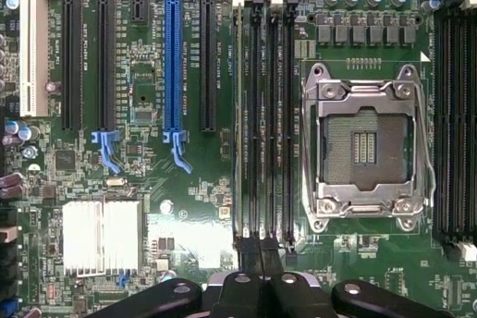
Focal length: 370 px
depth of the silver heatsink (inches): 8.4
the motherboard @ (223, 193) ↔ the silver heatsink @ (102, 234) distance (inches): 3.0
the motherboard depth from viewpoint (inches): 8.8
